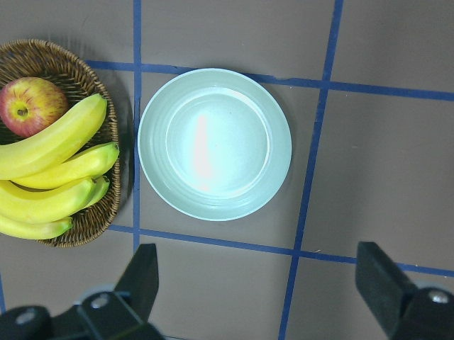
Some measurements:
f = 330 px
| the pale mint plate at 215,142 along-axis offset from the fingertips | 28.4 cm |
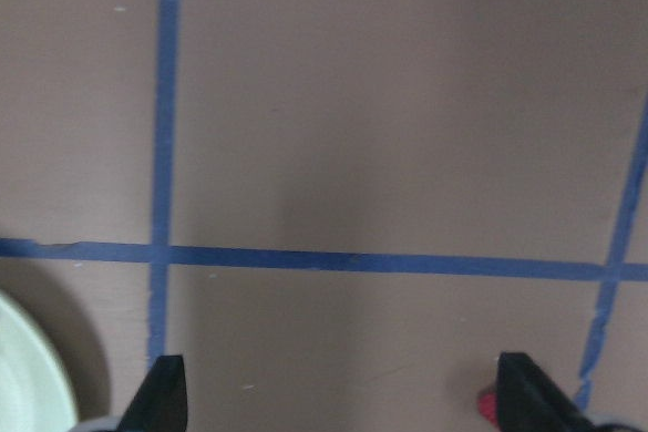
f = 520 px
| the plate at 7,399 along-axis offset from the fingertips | 9.7 cm |
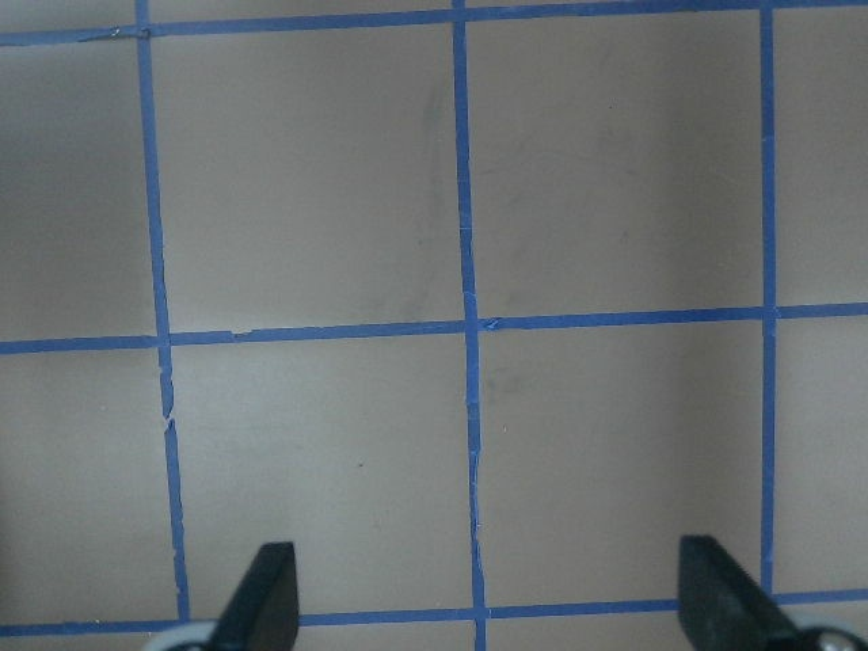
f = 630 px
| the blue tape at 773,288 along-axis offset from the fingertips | 34.7 cm |
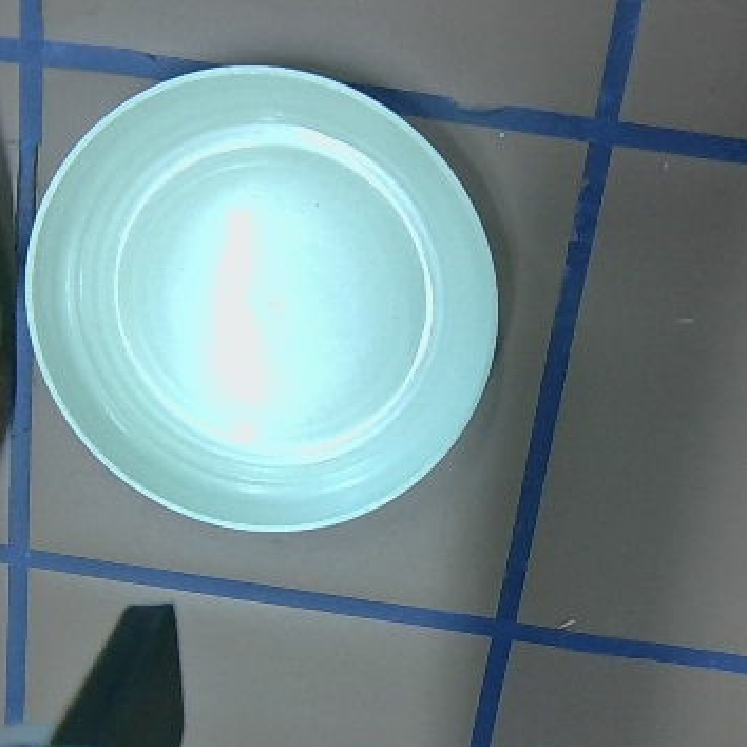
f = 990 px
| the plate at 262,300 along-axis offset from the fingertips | 27.4 cm |
